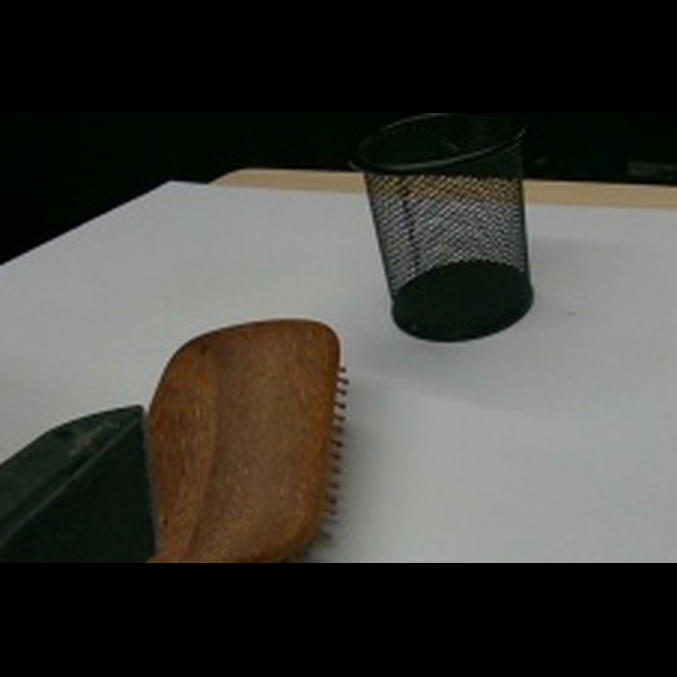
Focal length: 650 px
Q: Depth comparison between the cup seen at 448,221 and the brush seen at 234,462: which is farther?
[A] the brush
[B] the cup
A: [B]
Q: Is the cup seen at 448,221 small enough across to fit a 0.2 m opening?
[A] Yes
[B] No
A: [A]
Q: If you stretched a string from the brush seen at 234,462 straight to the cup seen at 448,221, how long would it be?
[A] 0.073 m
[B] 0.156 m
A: [B]
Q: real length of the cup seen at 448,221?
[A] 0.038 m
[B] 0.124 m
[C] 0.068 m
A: [B]
